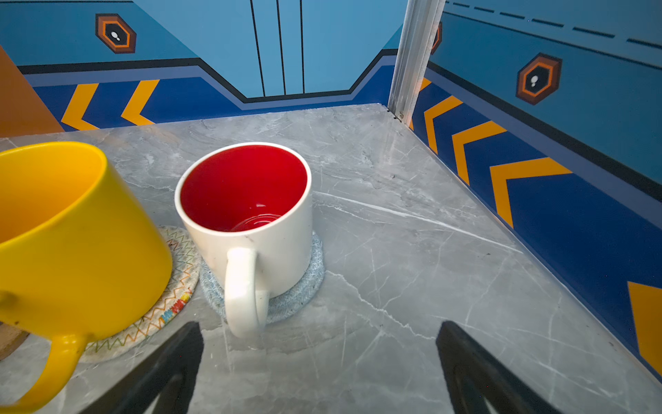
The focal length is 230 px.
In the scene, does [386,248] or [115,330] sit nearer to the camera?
[115,330]

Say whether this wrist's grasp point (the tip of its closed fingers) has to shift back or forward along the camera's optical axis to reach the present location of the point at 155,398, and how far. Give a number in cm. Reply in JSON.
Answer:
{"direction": "back", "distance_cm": 2.5}

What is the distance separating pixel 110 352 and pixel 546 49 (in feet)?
1.496

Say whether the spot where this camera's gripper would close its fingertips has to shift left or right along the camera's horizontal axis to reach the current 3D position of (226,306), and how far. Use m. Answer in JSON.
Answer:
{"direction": "left", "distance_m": 0.047}

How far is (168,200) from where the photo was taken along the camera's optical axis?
0.259 metres

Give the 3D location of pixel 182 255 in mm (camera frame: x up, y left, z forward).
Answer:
(-45, 125, 206)

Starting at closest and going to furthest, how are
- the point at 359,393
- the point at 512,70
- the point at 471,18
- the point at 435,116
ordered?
the point at 359,393
the point at 512,70
the point at 471,18
the point at 435,116

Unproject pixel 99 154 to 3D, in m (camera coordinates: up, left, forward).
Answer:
(0.025, 0.131, 0.136)

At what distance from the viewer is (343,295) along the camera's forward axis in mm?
191

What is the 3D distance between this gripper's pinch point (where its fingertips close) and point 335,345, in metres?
0.086

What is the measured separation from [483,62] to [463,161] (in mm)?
128

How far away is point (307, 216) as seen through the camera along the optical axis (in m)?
0.150

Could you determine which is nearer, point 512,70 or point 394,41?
point 512,70

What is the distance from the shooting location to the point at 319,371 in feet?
0.509

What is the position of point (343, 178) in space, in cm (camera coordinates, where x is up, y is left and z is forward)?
(2.5, -2.5, 29.3)

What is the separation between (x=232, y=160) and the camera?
0.583 ft

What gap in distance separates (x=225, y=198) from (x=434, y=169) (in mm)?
262

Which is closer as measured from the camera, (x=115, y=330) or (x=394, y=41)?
(x=115, y=330)

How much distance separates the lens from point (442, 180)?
11.62 inches

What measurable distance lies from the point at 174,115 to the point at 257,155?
12.62 inches

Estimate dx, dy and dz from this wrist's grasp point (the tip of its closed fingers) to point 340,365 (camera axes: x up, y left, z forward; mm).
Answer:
(-55, -13, 63)

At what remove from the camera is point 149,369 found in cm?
6.9

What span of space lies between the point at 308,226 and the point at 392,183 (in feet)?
0.545

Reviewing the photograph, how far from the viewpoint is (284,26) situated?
1.195 feet

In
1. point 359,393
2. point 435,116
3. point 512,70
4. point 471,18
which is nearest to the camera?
point 359,393

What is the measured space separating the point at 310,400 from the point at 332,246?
0.359 ft

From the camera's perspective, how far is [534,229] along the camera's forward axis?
0.919 ft
